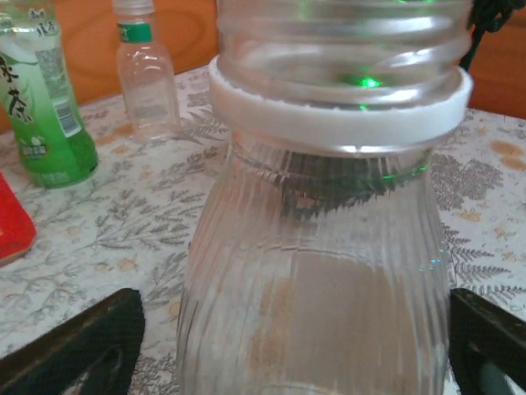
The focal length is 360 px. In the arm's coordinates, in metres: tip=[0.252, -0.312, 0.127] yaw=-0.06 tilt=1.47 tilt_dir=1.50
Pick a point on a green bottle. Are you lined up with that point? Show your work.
Green bottle: pixel (38, 93)
Spot straight below the gripper: below the picture
Error right in the picture ≈ -0.215 m
Error up in the picture ≈ 0.234 m
Picture right, in the arm's axes = (cos(yaw), sin(yaw)) = (cos(-0.06), sin(-0.06)) = (0.998, -0.060)
Picture up, in the arm's axes = (-sin(yaw), cos(yaw)) = (0.060, 0.998)
Move = error right * picture right + error up * picture up = -0.215 * (0.998, -0.060) + 0.234 * (0.060, 0.998) = (-0.201, 0.246) m
Goal = tip + move = (0.252, -0.312) + (-0.201, 0.246) = (0.051, -0.066) m
Distance to move = sqrt((-0.201)^2 + 0.246^2) = 0.318 m
Lined up (within 0.02 m)? 0.318 >= 0.02, so no
